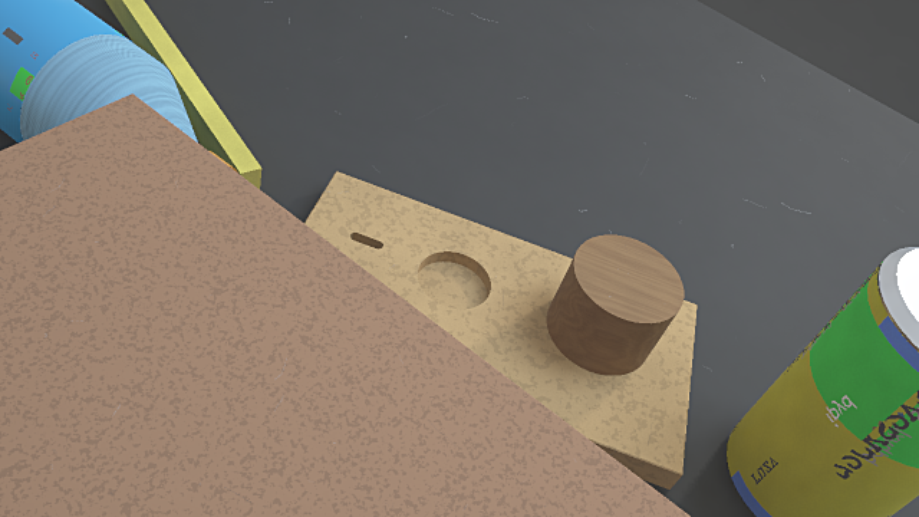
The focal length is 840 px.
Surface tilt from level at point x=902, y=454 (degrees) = 90
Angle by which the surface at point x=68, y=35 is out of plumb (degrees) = 86
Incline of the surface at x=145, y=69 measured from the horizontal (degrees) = 35
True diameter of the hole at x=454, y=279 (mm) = 35
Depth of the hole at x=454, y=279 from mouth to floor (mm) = 7
